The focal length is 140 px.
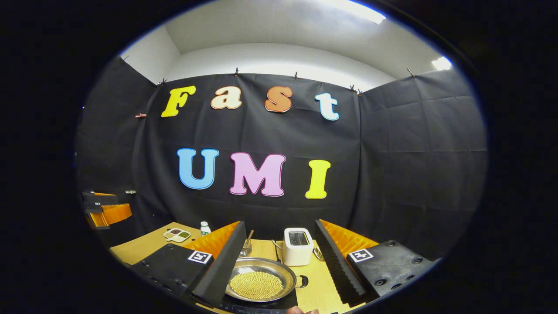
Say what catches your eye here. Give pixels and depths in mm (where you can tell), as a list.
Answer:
- dark handle (304, 281)
- small sectioned dish (176, 234): 591 mm
- white toaster (297, 246): 482 mm
- black induction cooktop (261, 308)
- metal pot (260, 279)

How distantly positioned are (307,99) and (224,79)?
773mm

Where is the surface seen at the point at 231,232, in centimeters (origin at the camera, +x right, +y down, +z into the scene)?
(-4.7, 7.9, 11.4)

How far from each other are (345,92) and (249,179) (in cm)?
125.9

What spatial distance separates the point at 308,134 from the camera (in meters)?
1.03

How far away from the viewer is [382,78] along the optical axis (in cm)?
138.5

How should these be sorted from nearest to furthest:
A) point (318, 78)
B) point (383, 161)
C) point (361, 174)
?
point (383, 161) → point (361, 174) → point (318, 78)

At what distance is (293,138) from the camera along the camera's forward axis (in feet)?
3.35

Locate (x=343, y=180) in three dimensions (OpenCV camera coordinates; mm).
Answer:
(494, 180, 1013)

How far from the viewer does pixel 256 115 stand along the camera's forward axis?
1.01 m

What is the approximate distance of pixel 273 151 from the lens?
994 mm

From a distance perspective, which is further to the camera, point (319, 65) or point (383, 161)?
point (319, 65)

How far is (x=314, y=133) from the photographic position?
3.404ft

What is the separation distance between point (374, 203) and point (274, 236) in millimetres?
810

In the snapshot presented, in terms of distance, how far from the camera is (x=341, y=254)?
70mm

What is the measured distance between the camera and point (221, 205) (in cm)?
90.5

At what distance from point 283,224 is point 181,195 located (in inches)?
32.24

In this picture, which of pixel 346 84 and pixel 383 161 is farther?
pixel 346 84
